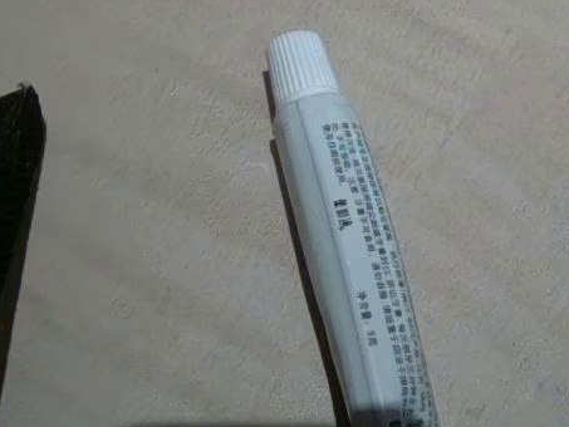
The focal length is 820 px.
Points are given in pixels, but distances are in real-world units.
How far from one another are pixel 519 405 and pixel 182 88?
6.8cm

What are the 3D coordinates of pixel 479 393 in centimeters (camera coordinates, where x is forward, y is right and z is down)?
(11.5, 2.7, 2.5)

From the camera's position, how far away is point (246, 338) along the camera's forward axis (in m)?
0.116

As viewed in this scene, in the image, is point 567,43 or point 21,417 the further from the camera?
point 567,43

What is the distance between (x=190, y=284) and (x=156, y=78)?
3.4 cm

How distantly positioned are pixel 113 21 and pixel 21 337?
0.052m

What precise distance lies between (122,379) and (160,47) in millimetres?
52

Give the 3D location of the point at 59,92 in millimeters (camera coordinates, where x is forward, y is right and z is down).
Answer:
(126, -35, -19)

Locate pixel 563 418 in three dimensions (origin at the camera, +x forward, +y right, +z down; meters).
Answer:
(0.114, 0.038, 0.028)

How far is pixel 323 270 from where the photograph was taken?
11.0cm

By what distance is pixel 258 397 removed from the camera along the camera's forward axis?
0.373 feet

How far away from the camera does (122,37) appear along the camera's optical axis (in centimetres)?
13.0

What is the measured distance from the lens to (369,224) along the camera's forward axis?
0.361 feet

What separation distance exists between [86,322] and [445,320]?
51mm

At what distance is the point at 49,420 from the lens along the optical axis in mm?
112

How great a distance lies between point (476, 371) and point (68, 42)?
0.262 ft

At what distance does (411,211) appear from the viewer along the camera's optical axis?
12.3 cm

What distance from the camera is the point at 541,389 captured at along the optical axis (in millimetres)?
115

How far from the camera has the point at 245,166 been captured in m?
0.124
